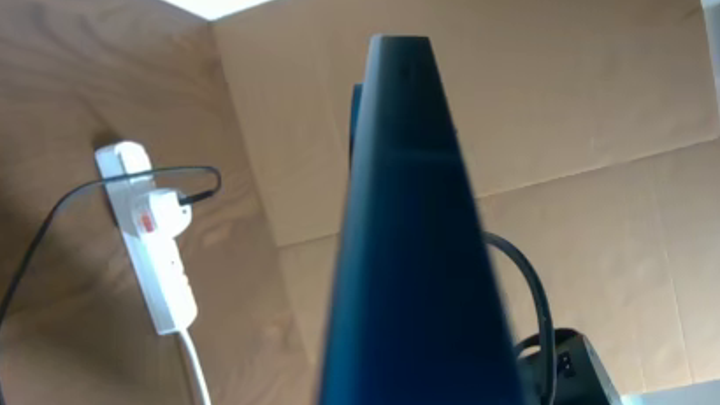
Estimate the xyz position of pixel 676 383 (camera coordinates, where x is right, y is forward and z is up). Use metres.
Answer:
(0.547, 0.935, -0.312)

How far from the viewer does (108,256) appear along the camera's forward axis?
570mm

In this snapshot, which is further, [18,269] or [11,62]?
[11,62]

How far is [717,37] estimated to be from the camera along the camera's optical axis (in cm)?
302.6

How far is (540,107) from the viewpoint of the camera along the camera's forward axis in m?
0.918

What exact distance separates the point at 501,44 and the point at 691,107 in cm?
31.4

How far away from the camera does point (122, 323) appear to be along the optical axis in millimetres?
563

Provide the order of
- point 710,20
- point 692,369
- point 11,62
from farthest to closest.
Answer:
point 710,20
point 692,369
point 11,62

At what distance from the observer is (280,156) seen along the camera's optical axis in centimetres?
101.9

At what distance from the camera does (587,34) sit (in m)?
0.885

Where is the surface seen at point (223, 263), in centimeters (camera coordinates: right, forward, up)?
(-19.1, 81.8, -8.8)

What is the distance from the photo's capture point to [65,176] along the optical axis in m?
0.544

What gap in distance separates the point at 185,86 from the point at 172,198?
303 millimetres

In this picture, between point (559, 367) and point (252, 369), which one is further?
point (252, 369)

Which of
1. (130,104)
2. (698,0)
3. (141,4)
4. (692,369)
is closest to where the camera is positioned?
(130,104)

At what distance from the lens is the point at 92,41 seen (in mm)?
647

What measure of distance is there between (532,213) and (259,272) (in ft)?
1.524

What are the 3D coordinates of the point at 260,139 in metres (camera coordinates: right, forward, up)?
(-0.173, 1.022, 0.110)

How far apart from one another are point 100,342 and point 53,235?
0.346 ft

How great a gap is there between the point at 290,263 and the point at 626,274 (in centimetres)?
58.6

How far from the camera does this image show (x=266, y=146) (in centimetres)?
102.2

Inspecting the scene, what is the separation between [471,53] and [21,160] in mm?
664

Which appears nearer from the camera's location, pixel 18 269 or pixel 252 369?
pixel 18 269
